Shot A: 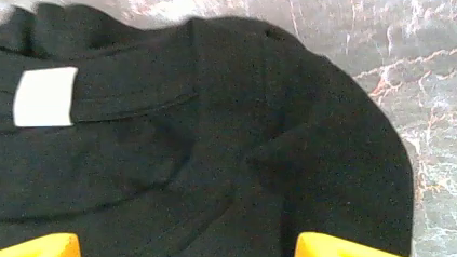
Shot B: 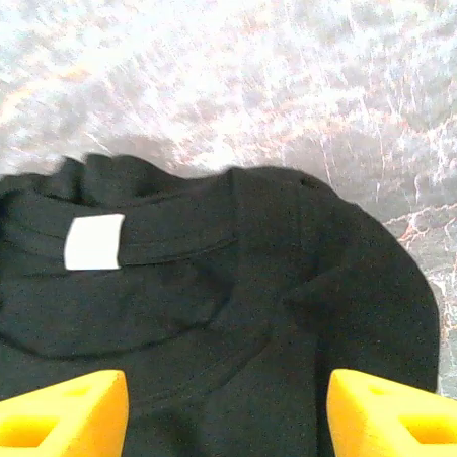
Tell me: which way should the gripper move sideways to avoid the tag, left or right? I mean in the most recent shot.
Right
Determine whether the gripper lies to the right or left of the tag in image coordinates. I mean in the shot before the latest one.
Right
